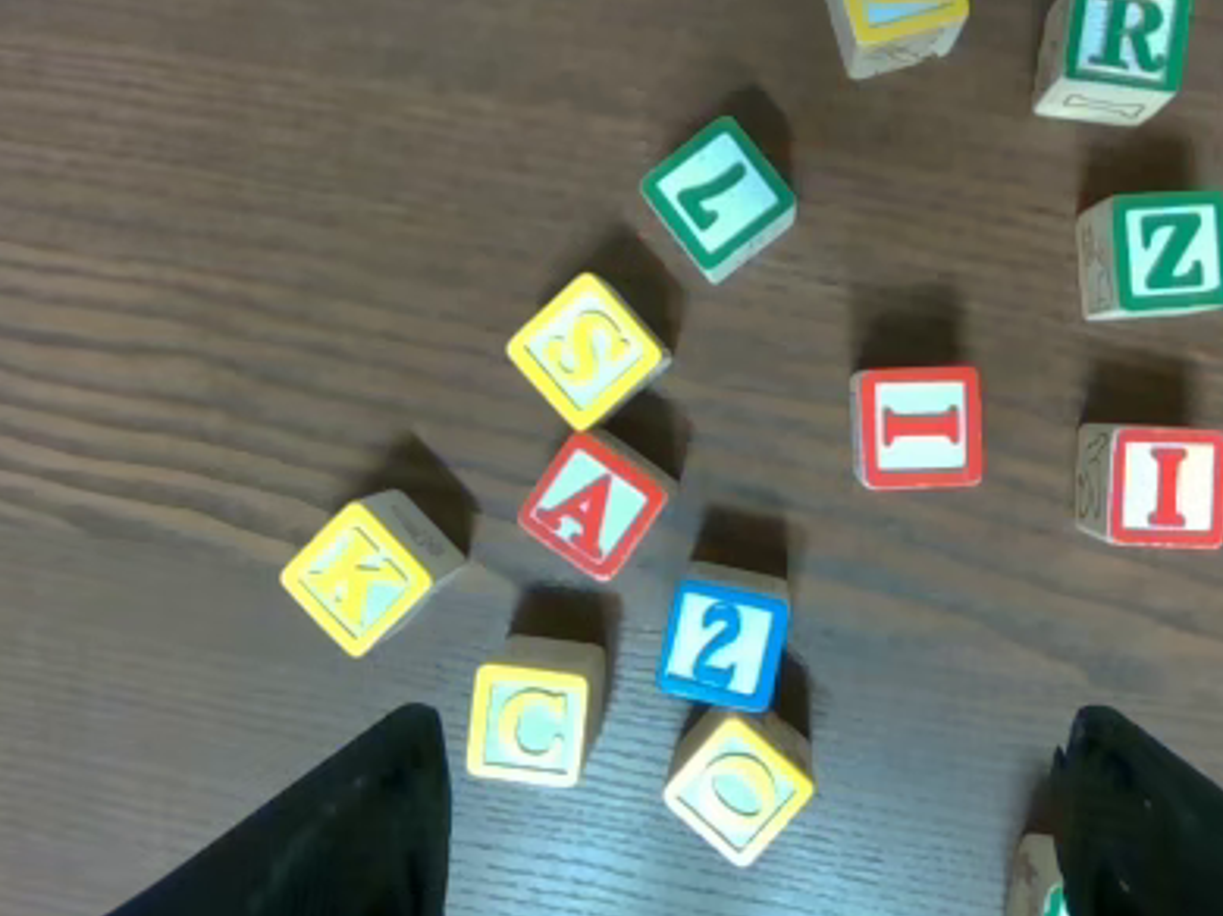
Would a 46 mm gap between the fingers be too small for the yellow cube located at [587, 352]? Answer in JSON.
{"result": false}
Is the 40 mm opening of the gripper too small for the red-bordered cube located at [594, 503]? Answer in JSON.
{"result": false}
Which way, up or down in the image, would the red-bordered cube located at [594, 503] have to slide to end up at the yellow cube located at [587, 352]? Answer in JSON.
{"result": "up"}
